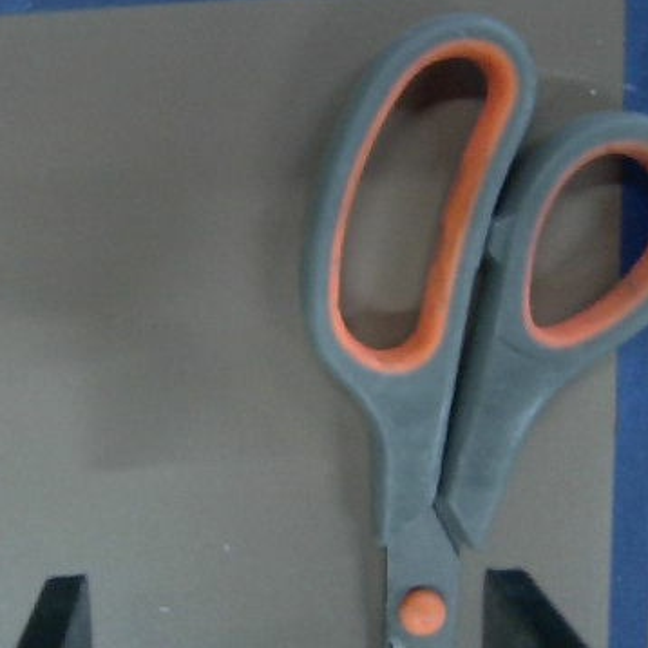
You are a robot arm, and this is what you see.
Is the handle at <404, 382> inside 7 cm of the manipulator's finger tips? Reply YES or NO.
YES
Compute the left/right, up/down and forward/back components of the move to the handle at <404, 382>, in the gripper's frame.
right by 2.4 cm / up by 4.2 cm / forward by 0.9 cm
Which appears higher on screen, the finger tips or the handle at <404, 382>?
the handle at <404, 382>
